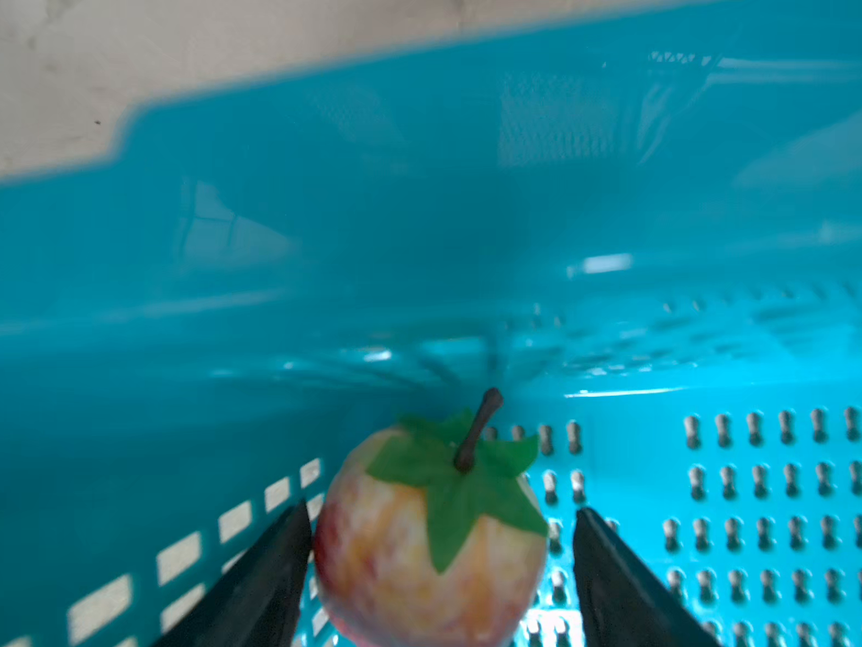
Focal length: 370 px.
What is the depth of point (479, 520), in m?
0.079
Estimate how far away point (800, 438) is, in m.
0.112
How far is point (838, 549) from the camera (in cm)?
11.2
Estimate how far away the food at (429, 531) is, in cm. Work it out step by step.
Actual size ≈ 5.3 cm
Endpoints: (314, 545), (542, 518)
Apparent size = √((542 - 314)² + (545 - 518)²) = 230 px
Distance = focal length · actual size / apparent size = 370 · 5.3 / 230 = 8.5 cm
